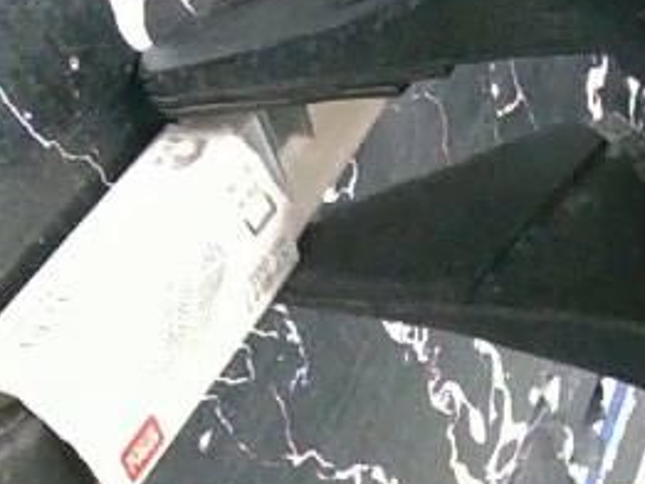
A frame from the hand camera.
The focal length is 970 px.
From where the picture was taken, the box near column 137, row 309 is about 139 millimeters away.
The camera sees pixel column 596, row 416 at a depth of 378 millimeters.
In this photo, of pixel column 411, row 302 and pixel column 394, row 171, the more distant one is pixel column 394, row 171.
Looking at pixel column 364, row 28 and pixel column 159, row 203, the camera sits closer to pixel column 364, row 28.
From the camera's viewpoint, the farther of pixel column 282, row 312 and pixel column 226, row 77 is pixel column 282, row 312.
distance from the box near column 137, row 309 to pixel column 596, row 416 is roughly 280 millimeters
